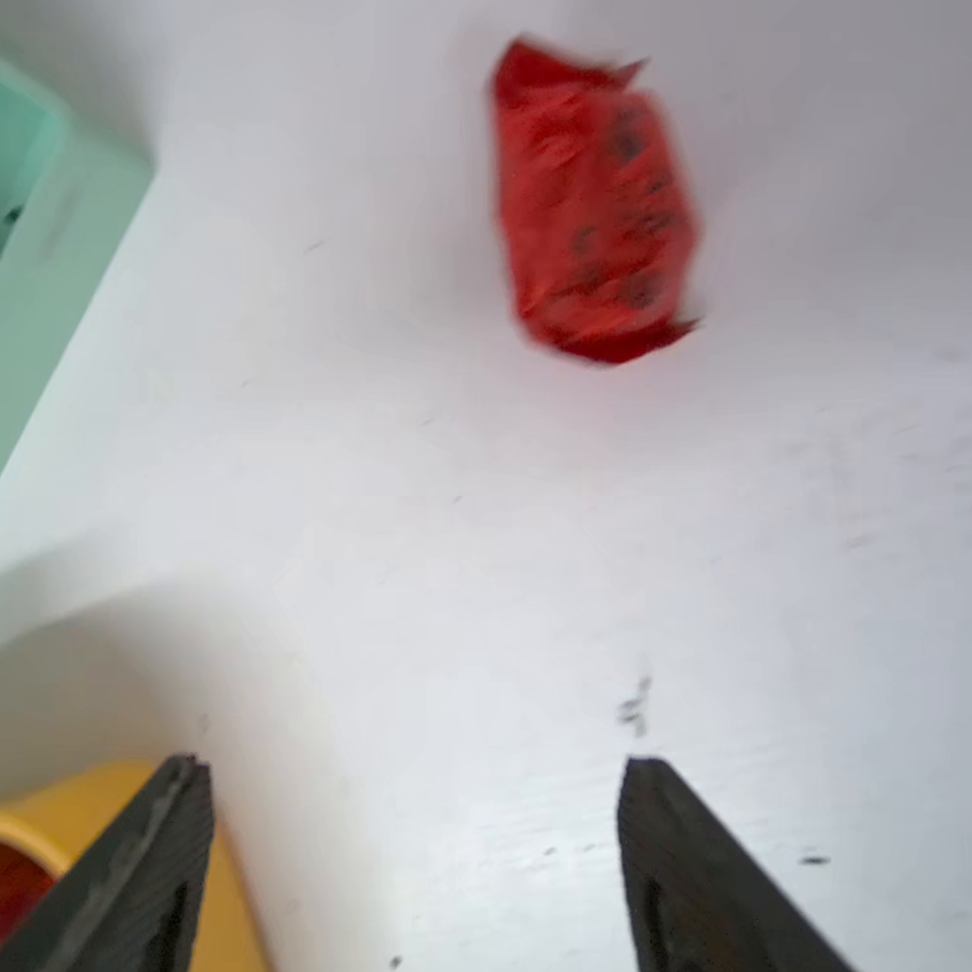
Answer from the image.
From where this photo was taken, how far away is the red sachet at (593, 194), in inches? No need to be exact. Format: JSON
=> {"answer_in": 6}
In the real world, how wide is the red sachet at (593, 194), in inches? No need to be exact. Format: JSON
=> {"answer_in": 2}
